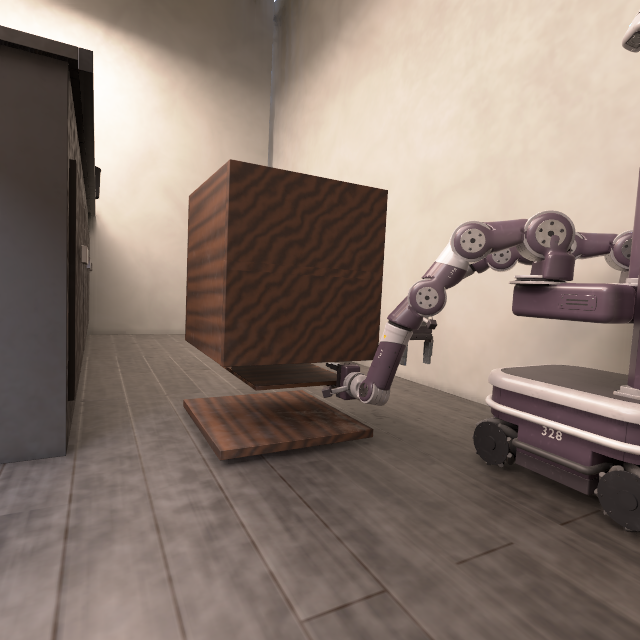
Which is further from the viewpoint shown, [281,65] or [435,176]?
[281,65]

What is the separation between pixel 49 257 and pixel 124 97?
2.80 meters

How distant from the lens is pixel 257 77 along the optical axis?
3.60 meters

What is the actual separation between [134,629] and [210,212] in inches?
34.99

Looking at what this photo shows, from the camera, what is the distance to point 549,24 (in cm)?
145.2

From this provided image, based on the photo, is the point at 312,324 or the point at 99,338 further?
the point at 99,338

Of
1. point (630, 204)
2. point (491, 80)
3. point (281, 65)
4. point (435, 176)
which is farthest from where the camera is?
point (281, 65)

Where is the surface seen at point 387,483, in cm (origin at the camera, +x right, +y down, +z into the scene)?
(15.4, 37.4, 94.8)

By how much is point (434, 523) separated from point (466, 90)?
173.9 centimetres

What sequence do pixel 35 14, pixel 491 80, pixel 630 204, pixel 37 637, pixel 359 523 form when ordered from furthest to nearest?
pixel 35 14 > pixel 491 80 > pixel 630 204 > pixel 359 523 > pixel 37 637

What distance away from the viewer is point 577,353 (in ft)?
4.46

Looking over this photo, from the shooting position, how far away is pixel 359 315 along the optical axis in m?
1.15

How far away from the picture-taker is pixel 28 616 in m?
0.53

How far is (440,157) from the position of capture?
6.262ft

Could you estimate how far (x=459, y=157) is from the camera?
1.81m

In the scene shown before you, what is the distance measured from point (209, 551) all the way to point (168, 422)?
2.220 ft

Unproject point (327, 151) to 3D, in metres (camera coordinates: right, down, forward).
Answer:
(0.052, -1.158, 2.849)

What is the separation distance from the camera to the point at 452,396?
179.8 cm

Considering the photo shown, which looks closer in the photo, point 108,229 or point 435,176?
point 435,176

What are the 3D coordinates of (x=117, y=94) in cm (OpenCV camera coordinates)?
(-152.0, -169.2, 311.0)

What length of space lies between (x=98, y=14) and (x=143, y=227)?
1.53 metres

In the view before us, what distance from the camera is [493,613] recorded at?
573mm

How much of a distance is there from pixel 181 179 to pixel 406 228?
6.972 ft
